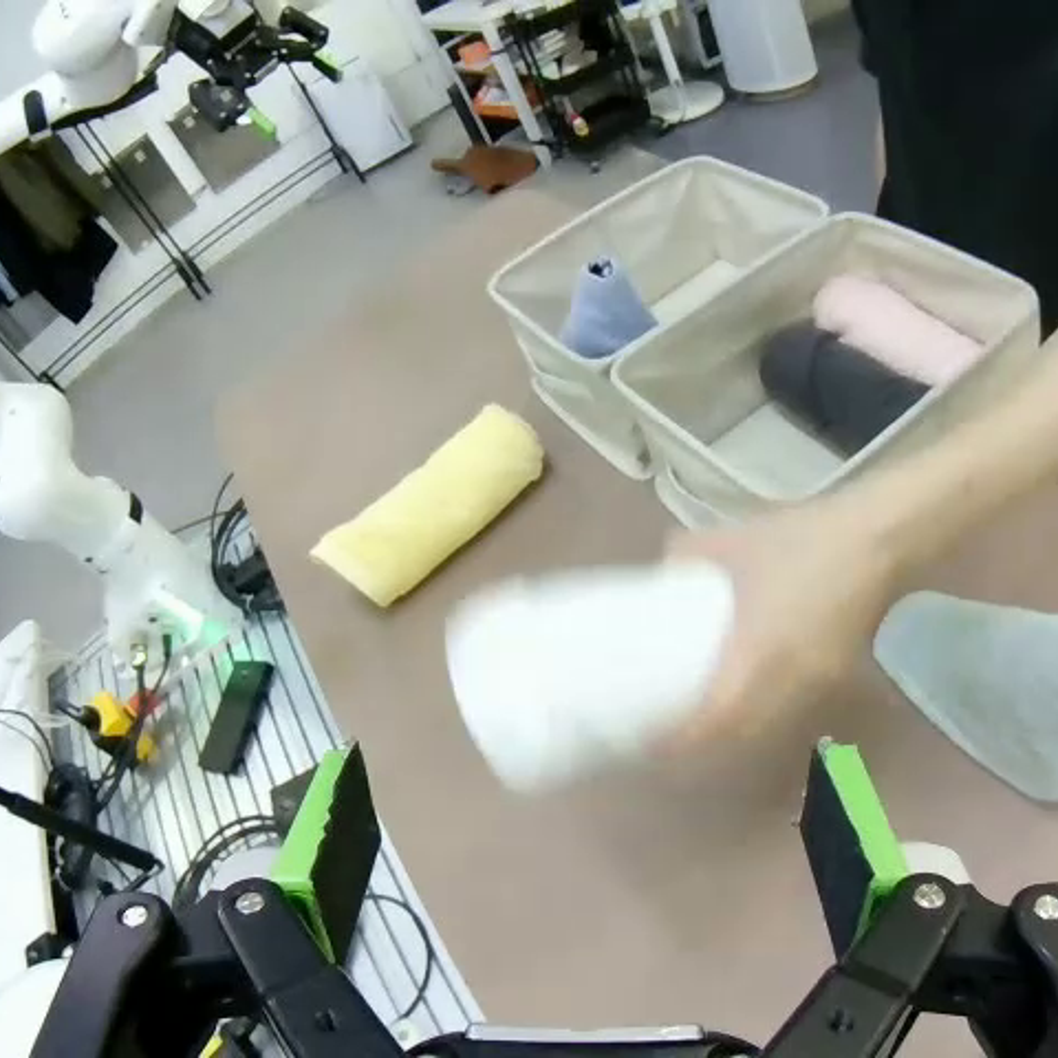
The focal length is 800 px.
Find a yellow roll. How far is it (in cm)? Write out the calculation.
Pixel: (406, 534)
Edges: (347, 578), (532, 432)
Size in pixels = √((532 - 347)² + (578 - 432)²) = 236 px
Real size ≈ 21.5 cm
Distance = focal length · real size / size in pixels = 800 · 21.5 / 236 = 72.9 cm
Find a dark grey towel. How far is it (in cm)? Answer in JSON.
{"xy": [843, 395], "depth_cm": 60.5}
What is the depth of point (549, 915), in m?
0.517
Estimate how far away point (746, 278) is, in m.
0.624
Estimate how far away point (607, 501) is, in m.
0.721
